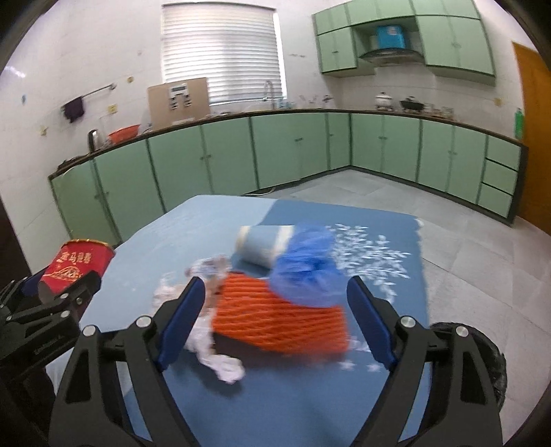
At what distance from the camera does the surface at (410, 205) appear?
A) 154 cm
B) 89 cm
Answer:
A
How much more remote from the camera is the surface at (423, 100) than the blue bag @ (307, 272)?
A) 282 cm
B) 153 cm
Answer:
B
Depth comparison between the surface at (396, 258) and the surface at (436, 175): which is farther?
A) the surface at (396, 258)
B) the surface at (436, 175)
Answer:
B
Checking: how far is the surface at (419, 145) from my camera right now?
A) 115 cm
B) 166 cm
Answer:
B
